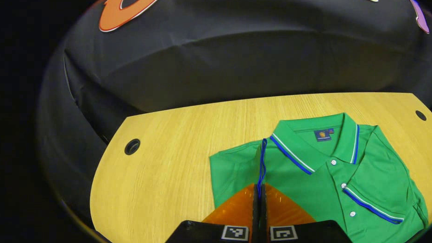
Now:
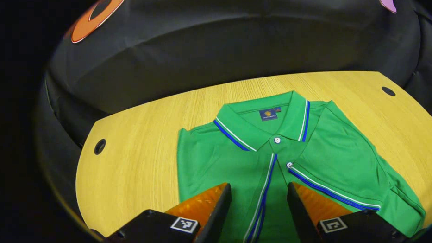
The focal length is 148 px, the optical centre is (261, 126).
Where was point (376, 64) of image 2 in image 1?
[409, 84]
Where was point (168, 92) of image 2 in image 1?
[214, 98]
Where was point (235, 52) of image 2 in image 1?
[290, 66]
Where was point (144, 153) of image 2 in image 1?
[189, 162]
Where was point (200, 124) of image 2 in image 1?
[255, 138]
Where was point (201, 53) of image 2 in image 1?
[256, 63]
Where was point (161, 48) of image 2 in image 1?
[212, 52]
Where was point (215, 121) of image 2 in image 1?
[272, 138]
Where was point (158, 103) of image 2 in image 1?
[202, 108]
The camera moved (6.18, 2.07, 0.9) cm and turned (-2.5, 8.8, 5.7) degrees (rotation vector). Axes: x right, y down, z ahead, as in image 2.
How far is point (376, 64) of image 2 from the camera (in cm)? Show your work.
In image 1: (409, 84)
Lens distortion: too large to triangulate
Estimated depth ≈ 38.4 cm
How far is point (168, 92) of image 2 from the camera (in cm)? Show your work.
In image 1: (214, 98)
Lens distortion: too large to triangulate
Estimated depth ≈ 32.2 cm
